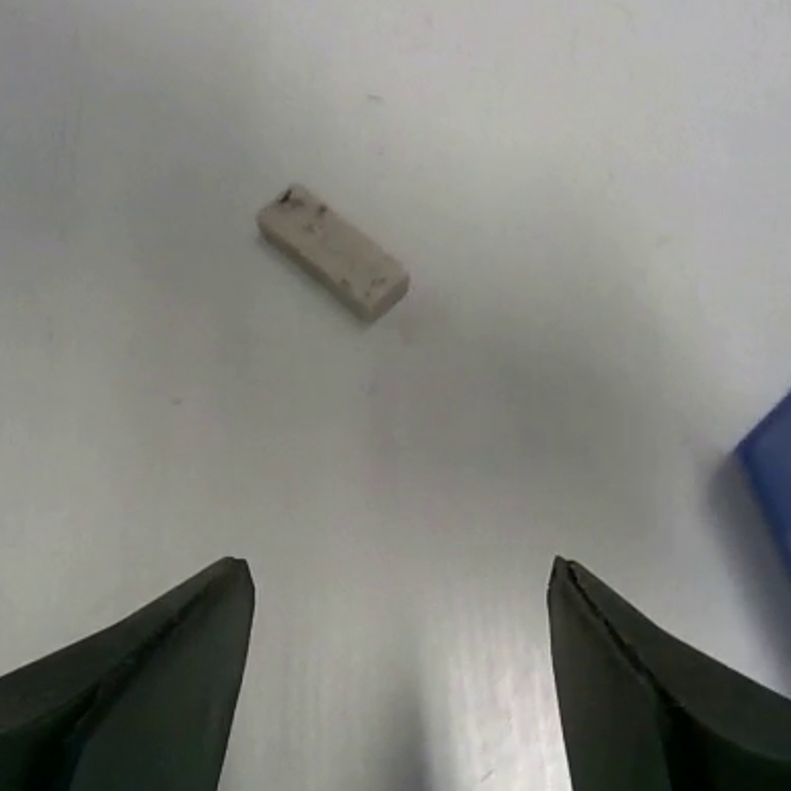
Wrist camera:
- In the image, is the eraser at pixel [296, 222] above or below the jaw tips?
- above
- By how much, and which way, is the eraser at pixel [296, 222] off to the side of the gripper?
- left: 4.1 centimeters
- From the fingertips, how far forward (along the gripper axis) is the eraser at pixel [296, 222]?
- 16.1 centimeters
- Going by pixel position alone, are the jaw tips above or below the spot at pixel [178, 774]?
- above
